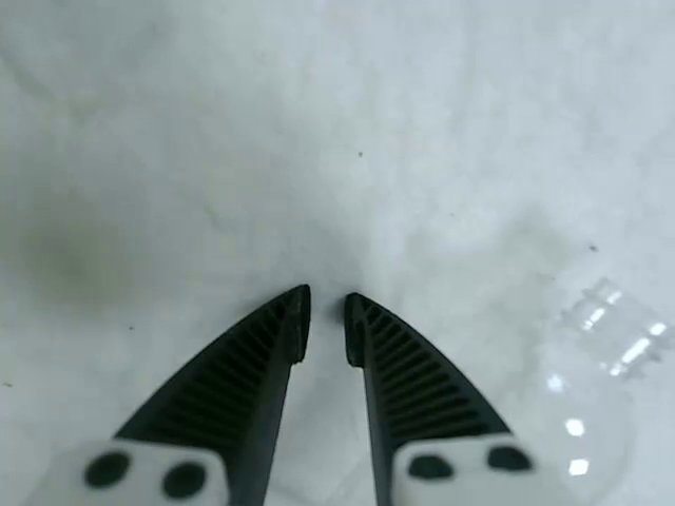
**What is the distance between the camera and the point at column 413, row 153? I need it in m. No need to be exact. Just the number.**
0.12

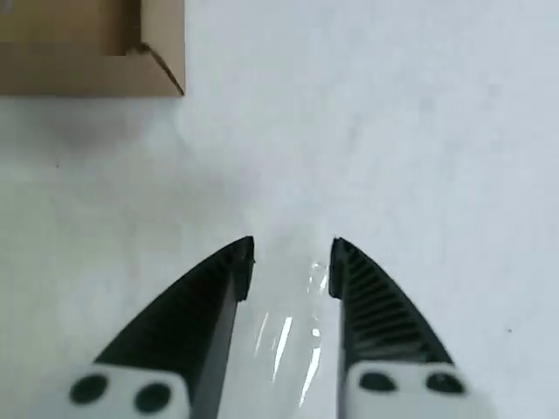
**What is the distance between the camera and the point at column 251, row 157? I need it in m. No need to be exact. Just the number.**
0.20

